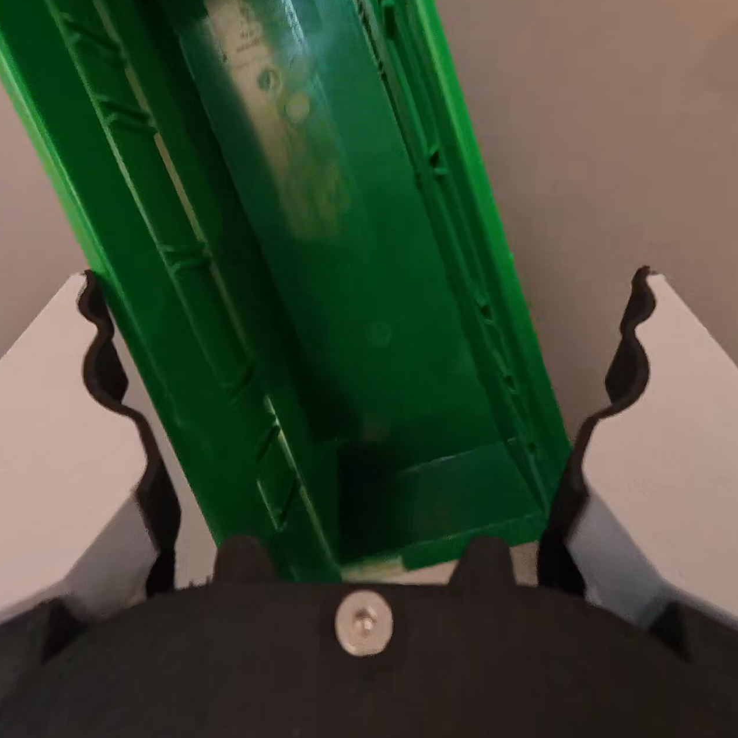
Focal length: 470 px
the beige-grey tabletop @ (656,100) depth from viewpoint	24.4 cm
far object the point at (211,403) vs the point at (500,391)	The point at (500,391)
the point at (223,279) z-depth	17.1 cm
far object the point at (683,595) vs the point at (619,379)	The point at (619,379)
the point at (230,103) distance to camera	18.1 cm
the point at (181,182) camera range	15.9 cm
